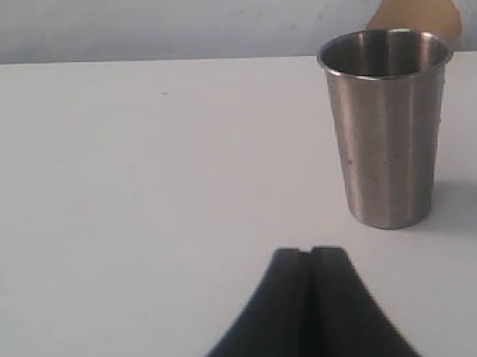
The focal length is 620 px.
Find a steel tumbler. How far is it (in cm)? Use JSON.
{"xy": [386, 131], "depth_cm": 37.4}
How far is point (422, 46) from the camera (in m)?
0.412
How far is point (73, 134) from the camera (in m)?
0.604
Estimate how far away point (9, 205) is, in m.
0.502
